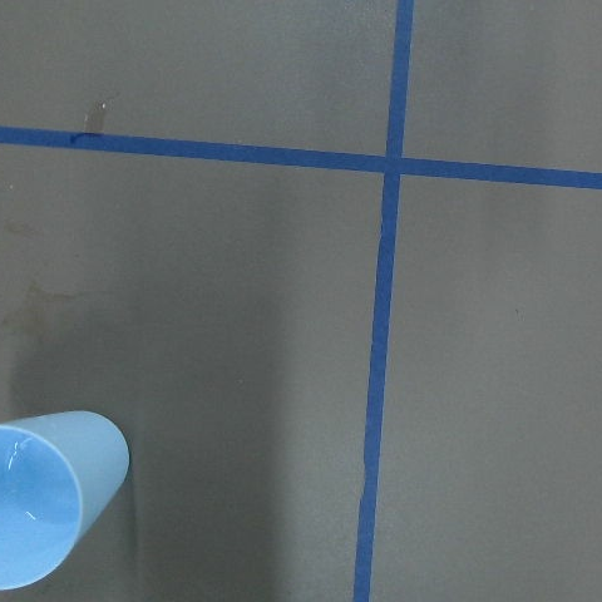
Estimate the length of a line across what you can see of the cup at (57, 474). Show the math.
True size ≈ 7.9 cm
Opposite edges: (57, 413), (57, 568)
Size in the image = 568 − 413 = 155 px
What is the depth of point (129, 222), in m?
0.35
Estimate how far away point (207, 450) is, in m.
0.36
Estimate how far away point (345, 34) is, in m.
0.36
